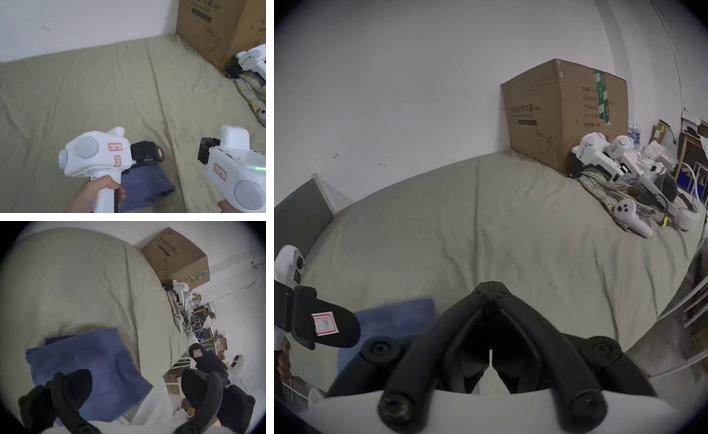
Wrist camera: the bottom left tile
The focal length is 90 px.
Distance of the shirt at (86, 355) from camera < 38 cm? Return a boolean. True
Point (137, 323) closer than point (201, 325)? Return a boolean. True
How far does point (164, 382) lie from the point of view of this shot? About 29.7 cm.
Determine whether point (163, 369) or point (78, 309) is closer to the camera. Point (78, 309).
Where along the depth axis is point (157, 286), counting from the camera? About 55.8 cm.
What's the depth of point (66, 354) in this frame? About 13.0 cm.
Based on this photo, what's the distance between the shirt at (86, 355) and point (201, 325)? About 270.2 cm.
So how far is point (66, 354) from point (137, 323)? About 23.4 cm.
